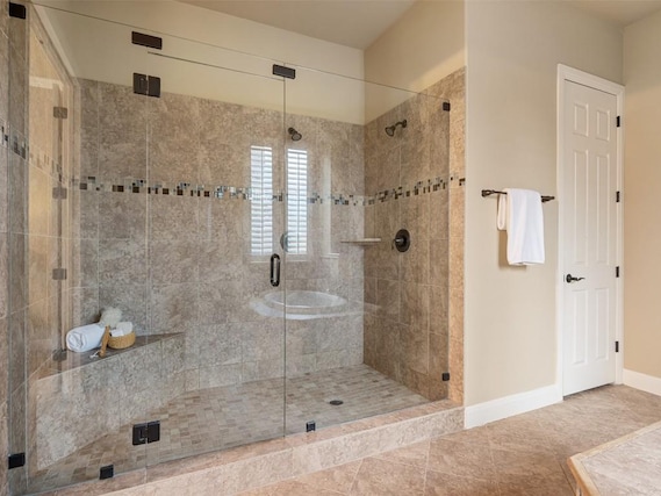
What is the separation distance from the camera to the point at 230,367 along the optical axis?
267 centimetres

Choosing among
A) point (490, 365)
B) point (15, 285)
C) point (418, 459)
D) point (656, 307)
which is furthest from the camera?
point (656, 307)

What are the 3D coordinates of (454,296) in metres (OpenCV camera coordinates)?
(0.81, 0.32, 2.37)

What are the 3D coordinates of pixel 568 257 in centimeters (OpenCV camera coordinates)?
(182, 7, 279)

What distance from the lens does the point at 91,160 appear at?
2.21 metres

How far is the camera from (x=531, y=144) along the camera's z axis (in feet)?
8.45

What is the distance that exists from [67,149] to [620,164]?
160 inches

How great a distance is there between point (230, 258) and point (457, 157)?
1.75 meters

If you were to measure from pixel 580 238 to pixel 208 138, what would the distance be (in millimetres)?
2953

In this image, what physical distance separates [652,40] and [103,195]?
4.22 m

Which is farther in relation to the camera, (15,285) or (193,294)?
(193,294)

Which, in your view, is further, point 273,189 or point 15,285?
point 273,189

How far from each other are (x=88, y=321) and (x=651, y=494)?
2.62m

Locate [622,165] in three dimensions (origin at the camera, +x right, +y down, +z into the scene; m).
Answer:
(2.41, -0.68, 3.04)

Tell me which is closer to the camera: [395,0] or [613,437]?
[613,437]

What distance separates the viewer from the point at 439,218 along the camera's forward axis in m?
2.48

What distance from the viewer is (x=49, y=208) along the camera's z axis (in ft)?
6.14

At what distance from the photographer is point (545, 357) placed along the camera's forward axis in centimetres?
262

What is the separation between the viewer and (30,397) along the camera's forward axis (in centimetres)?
160

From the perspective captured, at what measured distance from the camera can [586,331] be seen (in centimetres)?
287

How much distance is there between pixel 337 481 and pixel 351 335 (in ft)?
4.21

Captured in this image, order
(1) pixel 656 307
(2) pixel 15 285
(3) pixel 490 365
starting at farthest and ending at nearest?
(1) pixel 656 307
(3) pixel 490 365
(2) pixel 15 285

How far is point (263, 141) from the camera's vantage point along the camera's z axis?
2666mm
